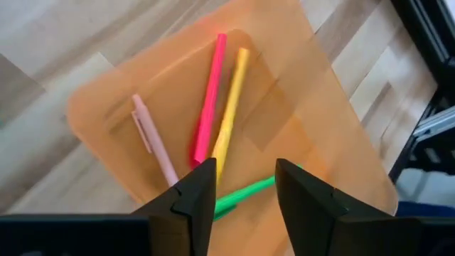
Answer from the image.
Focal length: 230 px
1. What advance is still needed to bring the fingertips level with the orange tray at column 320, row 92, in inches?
About 7 inches, forward only.
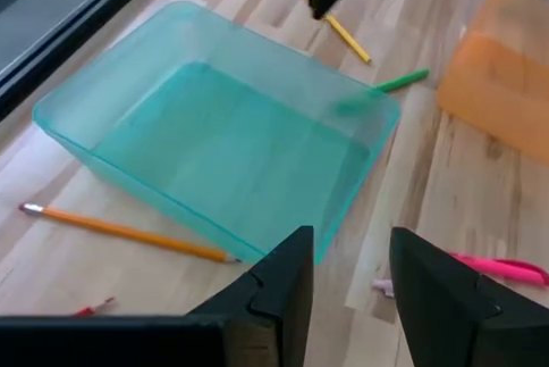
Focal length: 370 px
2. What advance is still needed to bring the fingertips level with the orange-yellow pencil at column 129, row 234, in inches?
About 7 inches, forward only.
